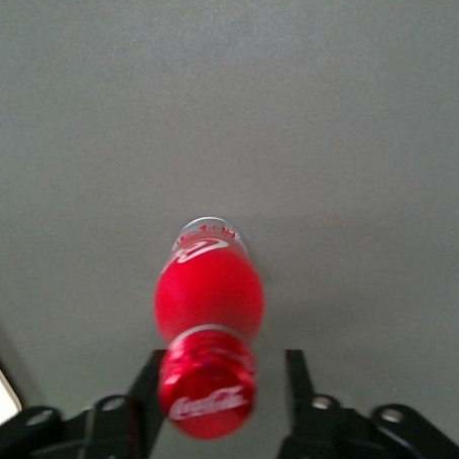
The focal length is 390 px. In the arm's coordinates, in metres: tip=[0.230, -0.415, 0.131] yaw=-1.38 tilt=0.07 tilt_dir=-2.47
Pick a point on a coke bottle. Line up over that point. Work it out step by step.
Coke bottle: at (210, 290)
Spot straight below the gripper: (223, 369)
Offset right in the image ~ -0.005 m
Offset up in the image ~ 0.028 m
Image right, in the arm's axes = (cos(yaw), sin(yaw)) = (cos(-1.38), sin(-1.38)) = (0.190, -0.982)
Image up, in the arm's axes = (-sin(yaw), cos(yaw)) = (0.982, 0.190)
Move = offset right * image right + offset up * image up = -0.005 * (0.190, -0.982) + 0.028 * (0.982, 0.190) = (0.027, 0.010) m
Goal = tip + move = (0.230, -0.415) + (0.027, 0.010) = (0.257, -0.405) m
Length of the move = sqrt(0.027**2 + 0.010**2) = 0.029 m
Lined up before moving (within 0.02 m)? 0.029 >= 0.02, so no
